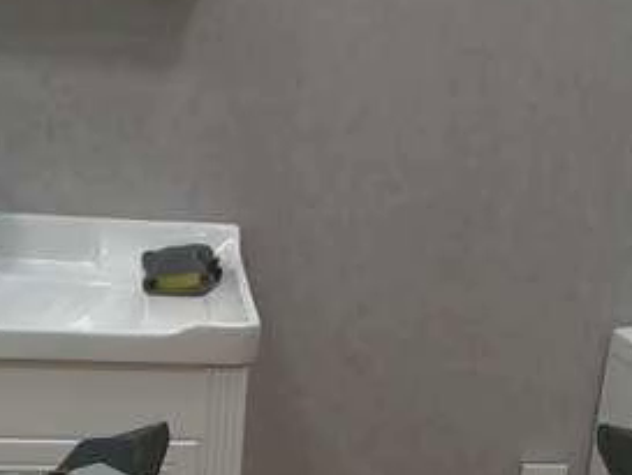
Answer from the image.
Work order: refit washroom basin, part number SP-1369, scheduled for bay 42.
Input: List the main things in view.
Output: A white basin on a white cabinet, a dark grey and yellowish-green object, a grey wall, part of a white object at the right, and dark gripper tips.
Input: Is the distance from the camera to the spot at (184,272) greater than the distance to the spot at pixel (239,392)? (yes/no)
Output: Yes.
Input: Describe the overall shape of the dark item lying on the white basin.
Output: Roughly rectangular and blocky
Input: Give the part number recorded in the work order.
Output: The part number in the work order is SP-1369.
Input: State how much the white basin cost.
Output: Can't tell from the photo
